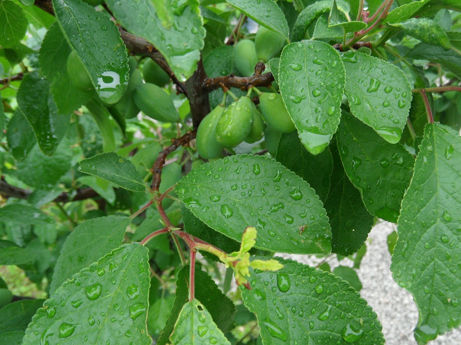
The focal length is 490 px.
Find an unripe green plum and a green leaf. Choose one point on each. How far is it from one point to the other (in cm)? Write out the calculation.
Unripe green plum: at (209, 134), depth ~ 25.0 cm
Green leaf: at (258, 204), depth ~ 21.4 cm
Gap across the image ~ 4.0 cm
Depth gap = 25.0 - 21.4 = 3.6 cm
Distance = sqrt(gap across the image**2 + depth gap**2) = sqrt(4.0**2 + 3.6**2) = 5.4 cm
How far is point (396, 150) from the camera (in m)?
0.23
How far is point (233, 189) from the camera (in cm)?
21.9
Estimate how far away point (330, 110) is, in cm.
19.9
